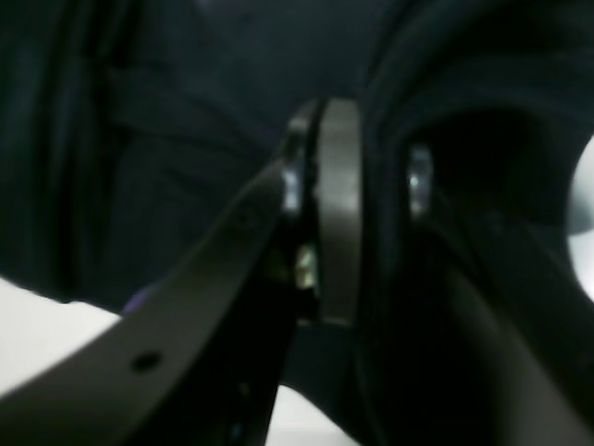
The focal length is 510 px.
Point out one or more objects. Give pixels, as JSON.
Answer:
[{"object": "T-shirt", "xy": [8, 73]}]

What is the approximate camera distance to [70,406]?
0.055 m

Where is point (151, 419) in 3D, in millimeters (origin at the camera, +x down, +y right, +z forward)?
(19, -14, 53)

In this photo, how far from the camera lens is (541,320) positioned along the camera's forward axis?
61mm

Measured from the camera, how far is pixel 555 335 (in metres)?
0.058

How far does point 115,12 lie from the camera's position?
0.252m

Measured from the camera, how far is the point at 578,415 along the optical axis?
0.158 feet

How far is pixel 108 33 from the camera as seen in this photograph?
255 mm

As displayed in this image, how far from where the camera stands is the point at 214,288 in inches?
2.85

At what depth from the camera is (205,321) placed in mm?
66

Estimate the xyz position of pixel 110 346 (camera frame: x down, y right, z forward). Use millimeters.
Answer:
(14, -21, 64)

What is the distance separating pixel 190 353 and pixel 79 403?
12mm
